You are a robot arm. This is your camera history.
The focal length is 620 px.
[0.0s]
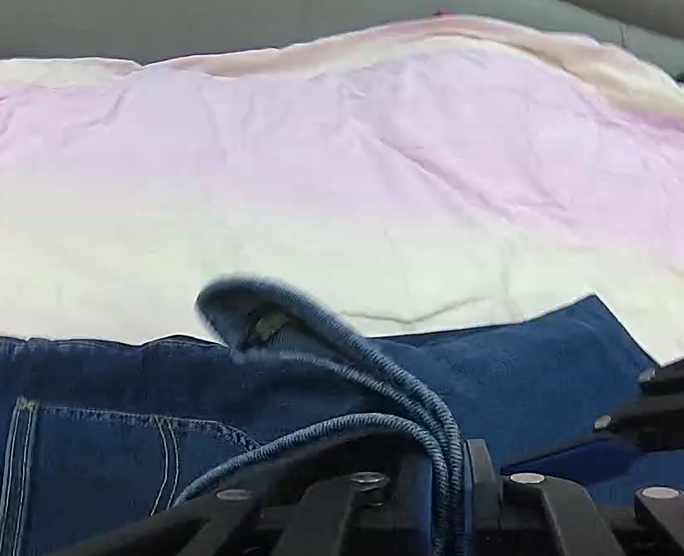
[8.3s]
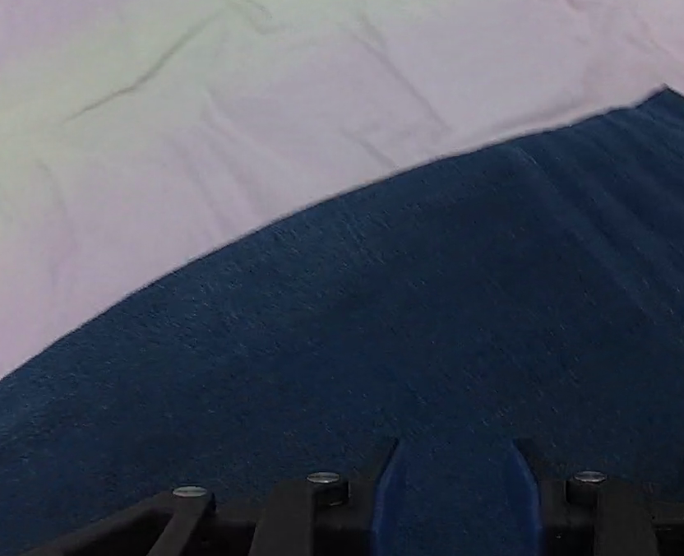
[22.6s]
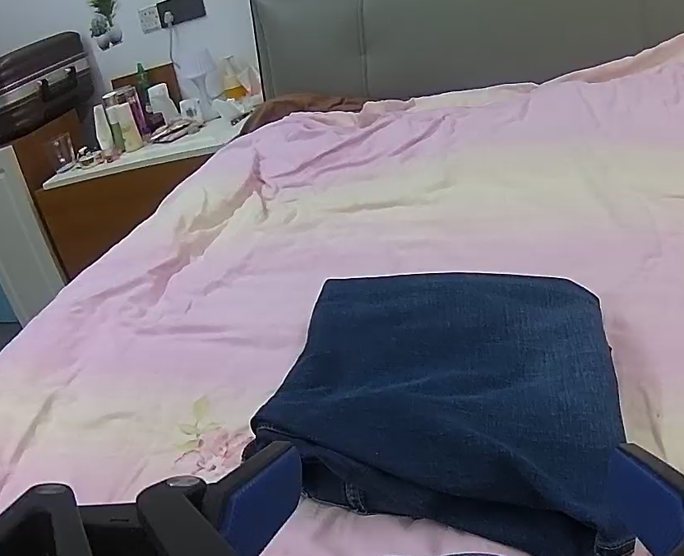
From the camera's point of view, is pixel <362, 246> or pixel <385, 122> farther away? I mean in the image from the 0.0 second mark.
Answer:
pixel <385, 122>
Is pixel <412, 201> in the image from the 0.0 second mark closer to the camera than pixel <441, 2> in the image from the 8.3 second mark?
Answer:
no
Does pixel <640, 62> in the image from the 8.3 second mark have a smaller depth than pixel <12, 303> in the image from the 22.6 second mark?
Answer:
yes
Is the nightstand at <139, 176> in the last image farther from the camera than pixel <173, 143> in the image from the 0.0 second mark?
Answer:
yes
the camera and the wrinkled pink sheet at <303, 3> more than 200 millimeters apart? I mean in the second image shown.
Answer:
yes
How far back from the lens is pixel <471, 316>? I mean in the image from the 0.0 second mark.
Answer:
around 518 millimeters
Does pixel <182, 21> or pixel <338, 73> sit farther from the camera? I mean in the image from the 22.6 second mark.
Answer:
pixel <182, 21>
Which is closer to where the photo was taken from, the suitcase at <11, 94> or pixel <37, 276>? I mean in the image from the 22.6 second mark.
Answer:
the suitcase at <11, 94>
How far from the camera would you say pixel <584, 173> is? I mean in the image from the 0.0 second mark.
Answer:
around 786 millimeters
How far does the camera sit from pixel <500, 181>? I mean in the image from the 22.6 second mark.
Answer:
around 819 millimeters
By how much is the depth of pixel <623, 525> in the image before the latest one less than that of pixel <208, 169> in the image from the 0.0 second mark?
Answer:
523 millimeters
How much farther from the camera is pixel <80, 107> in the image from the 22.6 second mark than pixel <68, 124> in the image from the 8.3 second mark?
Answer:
1516 millimeters
